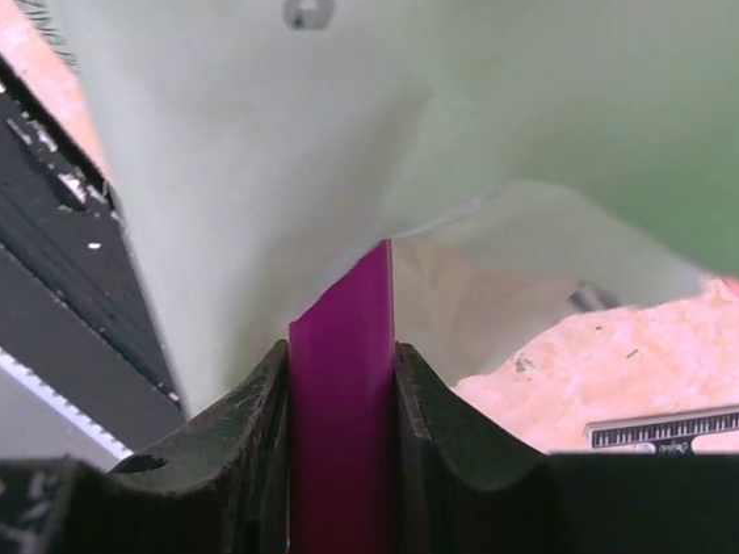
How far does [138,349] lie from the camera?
0.36 meters

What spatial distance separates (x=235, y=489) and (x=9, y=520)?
38 millimetres

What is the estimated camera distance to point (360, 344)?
0.388ft

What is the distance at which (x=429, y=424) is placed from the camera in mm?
90

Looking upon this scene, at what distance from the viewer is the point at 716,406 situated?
48.2 cm

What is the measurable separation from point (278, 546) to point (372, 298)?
0.05 m

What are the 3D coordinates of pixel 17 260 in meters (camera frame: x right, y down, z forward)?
(-0.196, -0.009, 0.312)

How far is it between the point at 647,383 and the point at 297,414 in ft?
1.37

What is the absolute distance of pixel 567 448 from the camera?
484 mm

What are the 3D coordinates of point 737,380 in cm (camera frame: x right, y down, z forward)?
(30.3, 8.5, 46.7)

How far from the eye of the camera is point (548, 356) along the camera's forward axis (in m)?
0.42

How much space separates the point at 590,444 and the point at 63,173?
43.5 cm

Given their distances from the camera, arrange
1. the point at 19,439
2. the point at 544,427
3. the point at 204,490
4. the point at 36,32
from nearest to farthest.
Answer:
1. the point at 204,490
2. the point at 36,32
3. the point at 19,439
4. the point at 544,427

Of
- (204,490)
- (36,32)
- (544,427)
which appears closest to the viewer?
(204,490)

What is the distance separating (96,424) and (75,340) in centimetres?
7.5

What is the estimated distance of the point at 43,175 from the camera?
0.961 feet

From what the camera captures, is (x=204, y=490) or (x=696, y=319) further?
(x=696, y=319)

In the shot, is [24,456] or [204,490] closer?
[204,490]

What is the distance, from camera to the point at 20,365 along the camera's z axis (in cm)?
35.2

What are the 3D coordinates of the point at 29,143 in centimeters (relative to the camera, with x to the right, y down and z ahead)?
(-17.2, -6.7, 28.3)

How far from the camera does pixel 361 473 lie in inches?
4.39

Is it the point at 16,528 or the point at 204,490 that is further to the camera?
the point at 204,490
